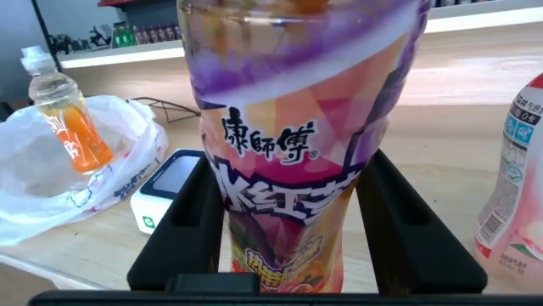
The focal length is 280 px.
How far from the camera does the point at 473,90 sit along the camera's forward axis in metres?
0.519

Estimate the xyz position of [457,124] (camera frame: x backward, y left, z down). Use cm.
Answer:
(-48.4, -33.1, -5.0)

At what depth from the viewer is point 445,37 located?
0.487 metres

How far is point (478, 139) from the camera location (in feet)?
1.437

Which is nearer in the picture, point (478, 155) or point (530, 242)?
point (530, 242)

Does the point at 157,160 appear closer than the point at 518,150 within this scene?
No

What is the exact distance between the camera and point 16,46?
73.9cm

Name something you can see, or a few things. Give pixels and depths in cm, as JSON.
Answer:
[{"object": "pink-labelled bottle", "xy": [513, 195], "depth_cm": 21.4}]

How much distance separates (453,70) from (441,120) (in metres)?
0.100

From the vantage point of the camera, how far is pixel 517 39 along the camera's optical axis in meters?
0.455

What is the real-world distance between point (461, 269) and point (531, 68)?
595 mm

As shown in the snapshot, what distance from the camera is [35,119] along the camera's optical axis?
53.1 cm

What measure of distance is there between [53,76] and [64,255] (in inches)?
11.77

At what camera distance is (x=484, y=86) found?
1.670ft

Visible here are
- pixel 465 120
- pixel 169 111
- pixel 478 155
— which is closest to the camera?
pixel 478 155

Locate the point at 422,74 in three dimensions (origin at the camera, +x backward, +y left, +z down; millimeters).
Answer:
(-535, -298, -153)

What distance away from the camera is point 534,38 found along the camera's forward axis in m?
0.447

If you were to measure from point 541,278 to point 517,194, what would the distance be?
74mm
